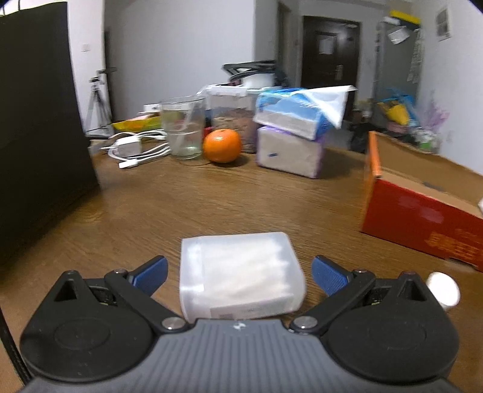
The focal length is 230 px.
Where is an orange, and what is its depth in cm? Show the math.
Location: (222, 145)
Edge pixels: (203, 146), (241, 146)
Size in the image = 241 − 203 = 38 px
True size ≈ 6.3 cm
Distance = focal length × true size / size in the image = 230 × 6.3 / 38 = 38.1 cm
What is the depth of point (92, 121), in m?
1.965
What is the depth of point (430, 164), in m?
0.314
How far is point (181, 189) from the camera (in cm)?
30.9
